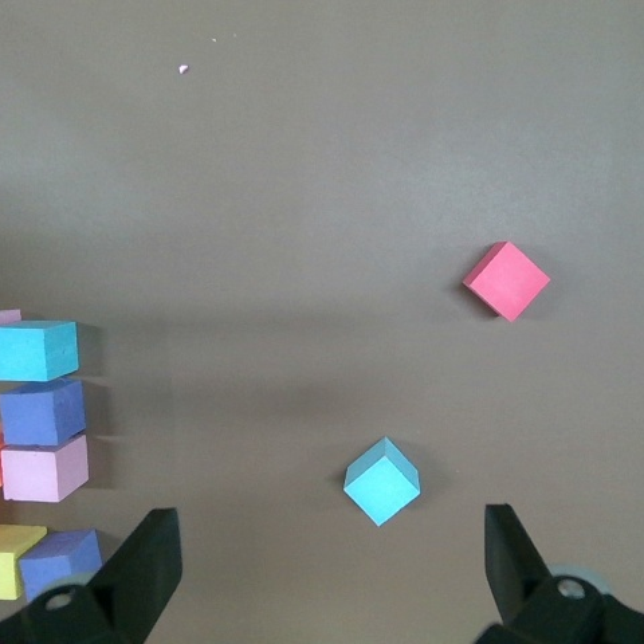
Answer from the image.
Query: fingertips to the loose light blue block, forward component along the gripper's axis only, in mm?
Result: about 384 mm
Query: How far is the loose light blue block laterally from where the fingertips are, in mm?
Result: right: 29 mm
